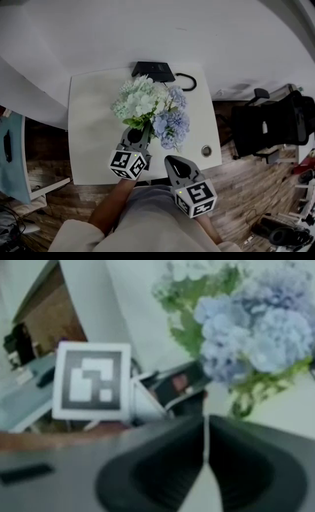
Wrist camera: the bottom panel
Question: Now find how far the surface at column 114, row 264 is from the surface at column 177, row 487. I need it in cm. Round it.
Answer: 61cm

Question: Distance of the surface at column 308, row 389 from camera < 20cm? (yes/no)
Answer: No

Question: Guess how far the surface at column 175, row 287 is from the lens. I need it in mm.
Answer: 193mm

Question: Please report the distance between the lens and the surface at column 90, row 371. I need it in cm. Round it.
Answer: 15cm

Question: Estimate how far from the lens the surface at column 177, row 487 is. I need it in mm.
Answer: 97mm

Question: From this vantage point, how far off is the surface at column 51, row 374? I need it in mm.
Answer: 1012mm

